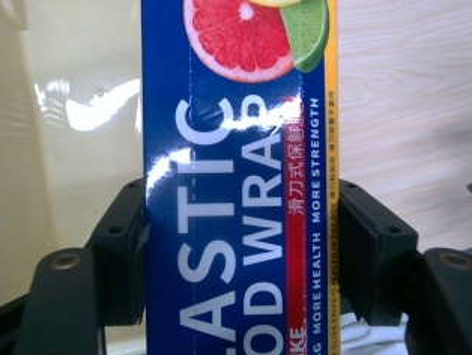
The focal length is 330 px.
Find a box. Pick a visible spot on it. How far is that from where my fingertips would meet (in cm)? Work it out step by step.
Where the fingertips would meet: pixel (234, 202), depth ≈ 11.4 cm
Box: pixel (239, 56), depth ≈ 8.4 cm
Forward = object depth - fingertip depth = 8.4 - 11.4 = -3.0 cm
Right of the fingertips ≈ -0.1 cm
Down from the fingertips ≈ -4.0 cm
Straight-line distance = sqrt(forward^2 + right^2 + down^2) = sqrt((-3.0)^2 + (-0.1)^2 + (-4.0)^2) = 5.0 cm
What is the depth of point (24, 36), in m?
0.325
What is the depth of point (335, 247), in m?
0.086
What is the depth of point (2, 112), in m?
0.266
